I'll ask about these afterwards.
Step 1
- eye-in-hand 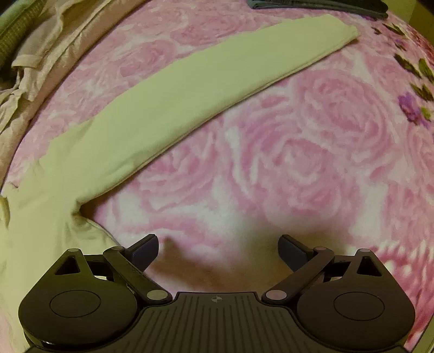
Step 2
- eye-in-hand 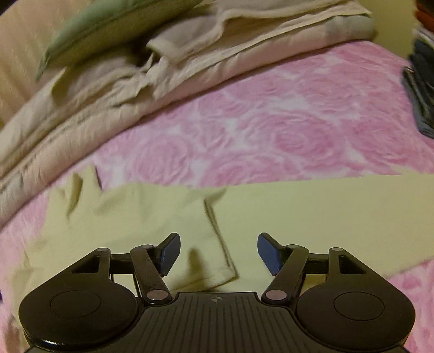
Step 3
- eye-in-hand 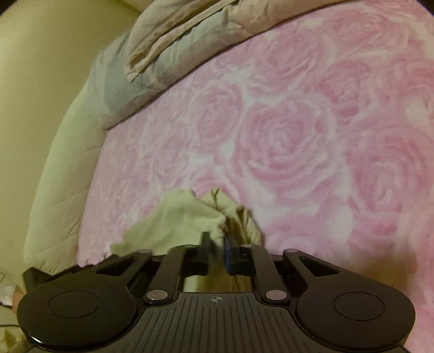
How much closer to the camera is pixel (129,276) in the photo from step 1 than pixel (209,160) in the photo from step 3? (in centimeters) 20.5 cm
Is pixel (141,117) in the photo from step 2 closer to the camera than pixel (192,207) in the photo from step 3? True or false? False
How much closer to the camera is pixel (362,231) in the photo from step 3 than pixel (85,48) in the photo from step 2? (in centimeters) 14.7 cm
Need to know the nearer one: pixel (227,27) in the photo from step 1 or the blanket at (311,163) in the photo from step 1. The blanket at (311,163) in the photo from step 1
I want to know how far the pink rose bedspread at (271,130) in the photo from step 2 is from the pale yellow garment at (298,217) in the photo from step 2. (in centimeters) 13.5 cm
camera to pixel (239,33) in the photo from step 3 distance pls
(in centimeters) 30.1 cm
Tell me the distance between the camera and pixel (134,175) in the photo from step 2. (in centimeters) 29.7 cm
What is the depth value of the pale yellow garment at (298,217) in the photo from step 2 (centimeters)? 18.9 cm
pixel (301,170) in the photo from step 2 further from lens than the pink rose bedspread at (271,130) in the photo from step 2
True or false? False
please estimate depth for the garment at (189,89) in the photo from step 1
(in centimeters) 21.6 cm
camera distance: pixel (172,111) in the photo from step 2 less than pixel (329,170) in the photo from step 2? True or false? False
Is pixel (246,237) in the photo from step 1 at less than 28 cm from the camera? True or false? True
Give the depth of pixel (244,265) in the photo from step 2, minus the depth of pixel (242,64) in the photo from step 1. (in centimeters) -3.4 cm
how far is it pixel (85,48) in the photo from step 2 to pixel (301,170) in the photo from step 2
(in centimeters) 44.6 cm
